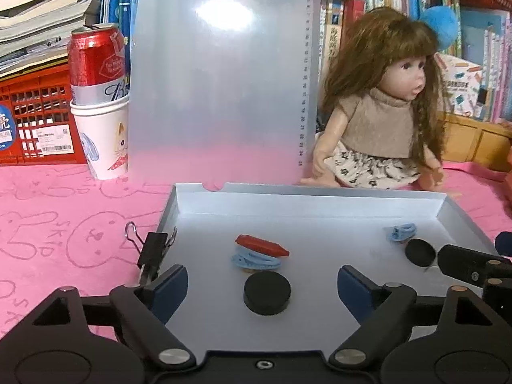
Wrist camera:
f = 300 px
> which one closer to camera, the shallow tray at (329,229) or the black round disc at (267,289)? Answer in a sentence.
That's the black round disc.
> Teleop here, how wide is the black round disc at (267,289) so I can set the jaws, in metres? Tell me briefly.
Roughly 0.032 m.
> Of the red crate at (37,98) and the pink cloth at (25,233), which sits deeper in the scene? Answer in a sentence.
It's the red crate.
